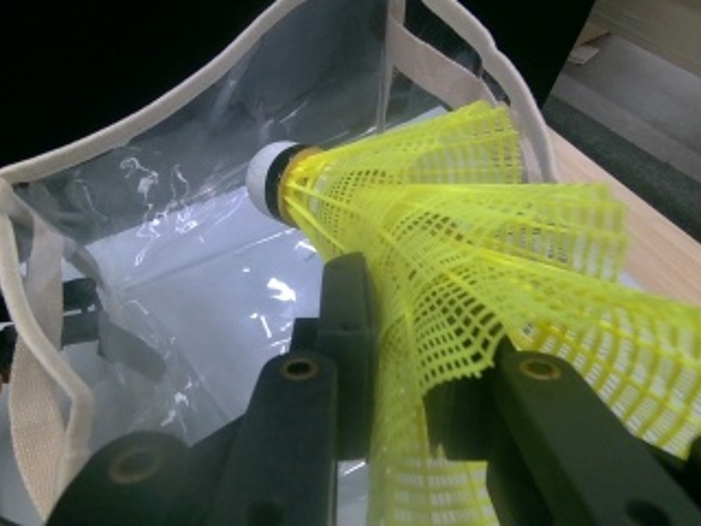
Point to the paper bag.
Not in frame.

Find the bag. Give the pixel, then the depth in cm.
column 49, row 220, 23 centimeters

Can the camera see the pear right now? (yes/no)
No.

